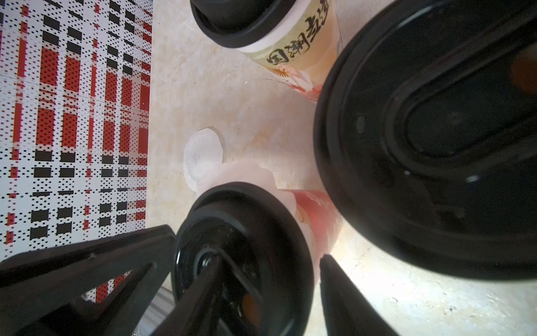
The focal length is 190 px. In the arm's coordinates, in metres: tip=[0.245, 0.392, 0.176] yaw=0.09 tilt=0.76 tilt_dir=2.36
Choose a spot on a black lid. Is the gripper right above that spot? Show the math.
Black lid: at (235, 22)
Where the gripper would land: (271, 272)
Gap right in the image ≈ -0.018 m
Gap up in the image ≈ 0.126 m
Image right, in the arm's axes = (cos(yaw), sin(yaw)) = (cos(0.09), sin(0.09)) = (0.996, 0.090)
Image up, in the arm's axes = (-sin(yaw), cos(yaw)) = (-0.090, 0.996)
Move = gap right × image right + gap up × image up = -0.018 × (0.996, 0.090) + 0.126 × (-0.090, 0.996) = (-0.029, 0.124) m
Target = tip + move = (0.245, 0.392) + (-0.029, 0.124) = (0.216, 0.516) m
Distance to move = √((-0.029)² + 0.124²) = 0.127 m
Lined up (within 0.02 m)? 0.127 ≥ 0.02, so no
